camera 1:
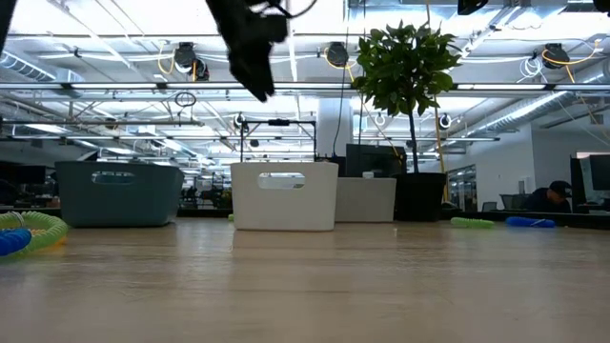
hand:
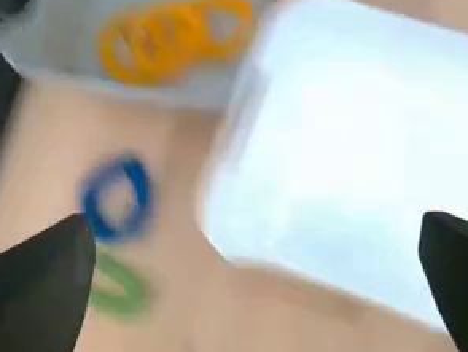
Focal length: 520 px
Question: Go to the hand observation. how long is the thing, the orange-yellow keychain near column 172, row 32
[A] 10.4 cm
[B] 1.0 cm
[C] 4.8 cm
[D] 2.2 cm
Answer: [A] 10.4 cm

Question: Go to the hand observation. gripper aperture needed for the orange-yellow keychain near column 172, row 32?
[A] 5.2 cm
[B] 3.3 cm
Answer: [A] 5.2 cm

